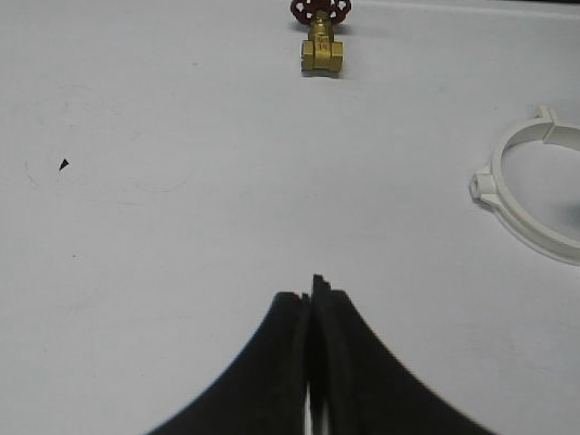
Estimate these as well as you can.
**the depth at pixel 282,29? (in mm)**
484 mm

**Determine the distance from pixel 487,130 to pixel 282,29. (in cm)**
20.4 cm

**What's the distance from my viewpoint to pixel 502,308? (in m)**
0.343 m

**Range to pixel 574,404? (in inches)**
12.2 in

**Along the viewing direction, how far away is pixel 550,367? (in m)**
0.323 m

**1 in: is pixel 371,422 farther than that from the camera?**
yes

